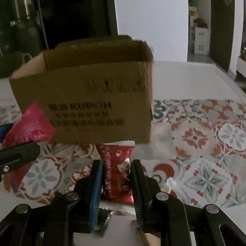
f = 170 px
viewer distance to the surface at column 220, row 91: 17.0 inches
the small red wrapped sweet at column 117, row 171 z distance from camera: 4.5 inches
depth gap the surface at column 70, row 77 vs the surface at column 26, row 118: 3.0 inches
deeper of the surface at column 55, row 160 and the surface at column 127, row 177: The surface at column 55, row 160
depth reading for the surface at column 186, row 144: 11.5 inches
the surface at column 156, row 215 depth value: 2.7 inches
